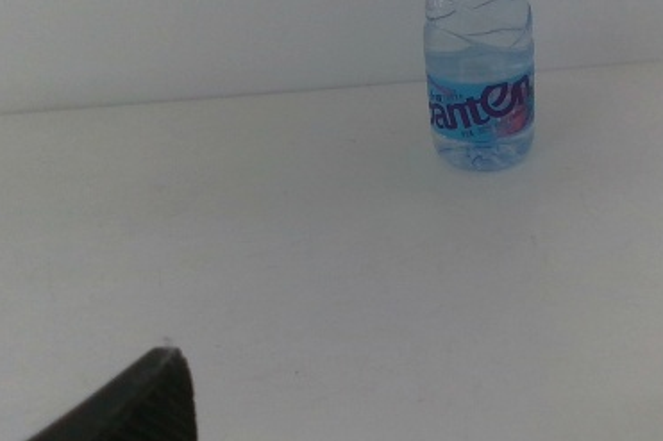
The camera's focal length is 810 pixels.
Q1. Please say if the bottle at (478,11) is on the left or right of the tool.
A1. Right

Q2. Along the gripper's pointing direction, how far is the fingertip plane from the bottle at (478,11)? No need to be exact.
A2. 0.35 m

